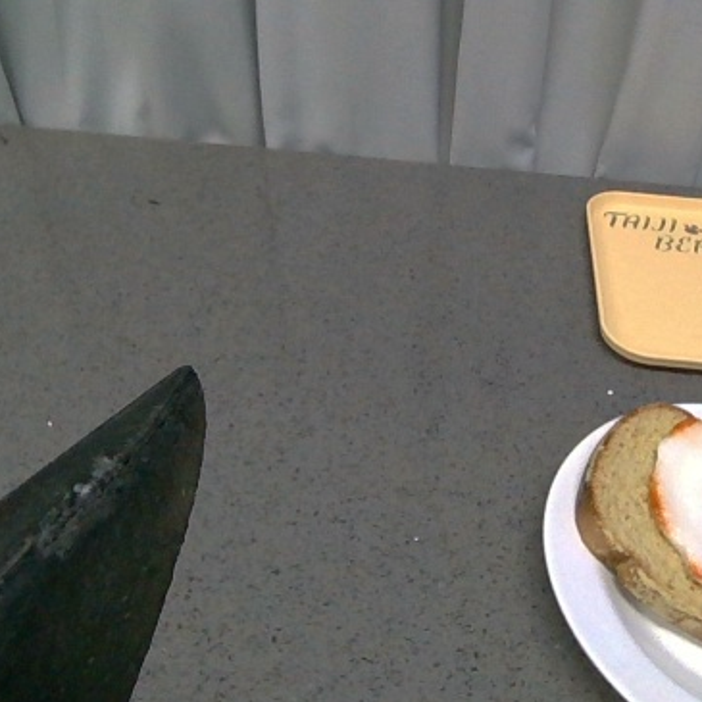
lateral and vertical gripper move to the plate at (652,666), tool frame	right: 7.8cm; down: 25.1cm
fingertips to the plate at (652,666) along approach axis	11.7cm
